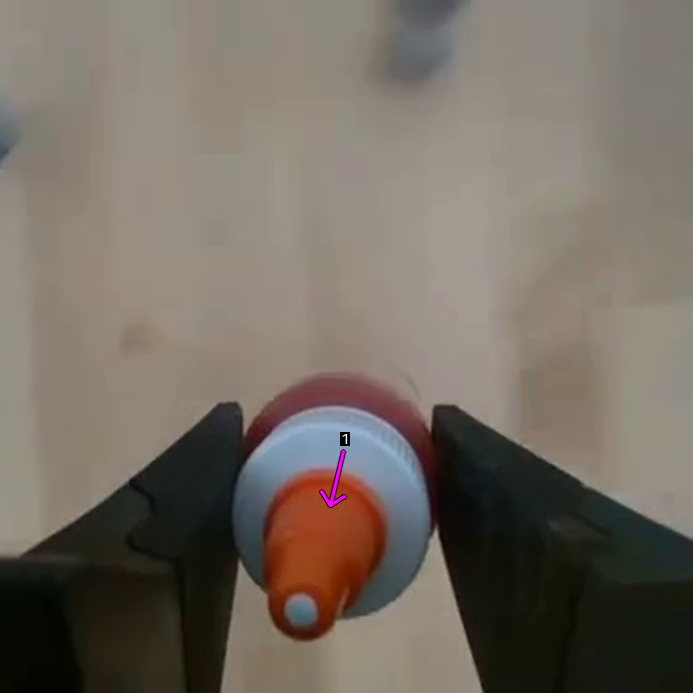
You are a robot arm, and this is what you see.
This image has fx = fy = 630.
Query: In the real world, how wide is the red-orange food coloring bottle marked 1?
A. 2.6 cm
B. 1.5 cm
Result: A
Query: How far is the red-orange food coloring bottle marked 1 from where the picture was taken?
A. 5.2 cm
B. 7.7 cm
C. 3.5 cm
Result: B
